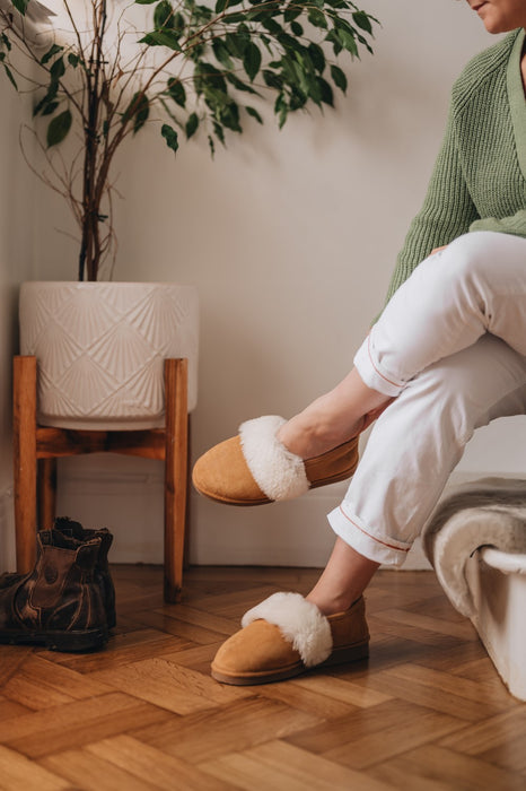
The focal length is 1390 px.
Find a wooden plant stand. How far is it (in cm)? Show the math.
Pixel: (79, 442)
Opposite edges: (14, 449), (185, 480)
Span in the image = sqrt((185 - 14)^2 + (480 - 449)^2) = 174 px
Physical span: about 29.9 cm
Distance = focal length * physical span / span in the image = 1390 * 29.9 / 174 = 238.9 cm
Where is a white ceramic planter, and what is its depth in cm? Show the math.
Pixel: (107, 349)
Opposite edges: (24, 354), (198, 340)
Span in the image = sqrt((198 - 24)^2 + (354 - 340)^2) = 175 px
Physical span: about 29.6 cm
Distance = focal length * physical span / span in the image = 1390 * 29.6 / 175 = 235.1 cm
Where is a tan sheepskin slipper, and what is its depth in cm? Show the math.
Pixel: (266, 467)
Opposite edges: (193, 471), (357, 460)
Span in the image = sqrt((357 - 193)^2 + (471 - 460)^2) = 164 px
Physical span: about 23.4 cm
Distance = focal length * physical span / span in the image = 1390 * 23.4 / 164 = 198.3 cm
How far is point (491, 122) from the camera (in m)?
2.16
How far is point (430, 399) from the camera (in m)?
1.87
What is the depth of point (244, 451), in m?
1.98
